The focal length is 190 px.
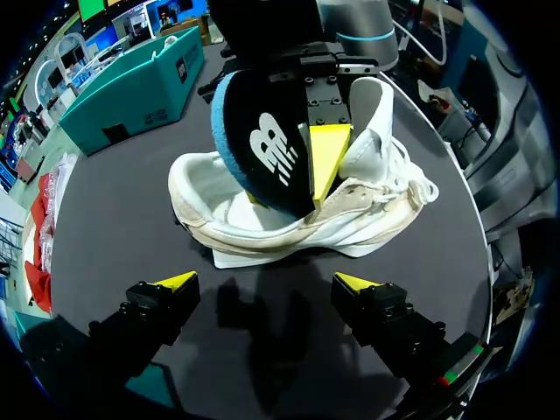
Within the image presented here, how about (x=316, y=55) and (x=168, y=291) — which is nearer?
(x=168, y=291)

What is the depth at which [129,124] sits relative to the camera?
25.7 centimetres

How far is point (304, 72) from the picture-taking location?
9.6 cm

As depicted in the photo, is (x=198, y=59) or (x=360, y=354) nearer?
(x=360, y=354)

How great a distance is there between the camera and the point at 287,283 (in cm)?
18.5

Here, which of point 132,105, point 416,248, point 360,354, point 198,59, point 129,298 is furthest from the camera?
point 198,59

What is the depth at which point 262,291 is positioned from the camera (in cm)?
18.1

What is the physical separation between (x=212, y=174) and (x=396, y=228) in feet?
0.60

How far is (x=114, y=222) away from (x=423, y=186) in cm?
41.6

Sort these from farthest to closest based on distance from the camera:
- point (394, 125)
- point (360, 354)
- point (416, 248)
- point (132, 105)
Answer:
point (394, 125), point (132, 105), point (416, 248), point (360, 354)

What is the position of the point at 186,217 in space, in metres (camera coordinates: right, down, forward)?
(-0.055, 0.006, 0.111)

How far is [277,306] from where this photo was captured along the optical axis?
0.573 ft

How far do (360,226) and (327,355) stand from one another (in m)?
0.15

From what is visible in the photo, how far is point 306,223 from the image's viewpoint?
11.7 cm

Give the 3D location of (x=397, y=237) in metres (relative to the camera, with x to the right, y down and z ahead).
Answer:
(0.167, 0.039, 0.203)

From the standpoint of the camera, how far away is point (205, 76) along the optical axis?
0.38 metres

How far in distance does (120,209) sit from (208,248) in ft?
0.57

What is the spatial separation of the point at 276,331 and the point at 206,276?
3.79 inches

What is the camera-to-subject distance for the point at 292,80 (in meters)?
0.10

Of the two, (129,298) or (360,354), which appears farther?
(360,354)

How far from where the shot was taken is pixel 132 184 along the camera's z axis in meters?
0.24

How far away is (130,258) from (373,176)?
0.28 meters

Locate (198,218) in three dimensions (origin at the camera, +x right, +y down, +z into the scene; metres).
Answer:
(-0.047, 0.006, 0.111)
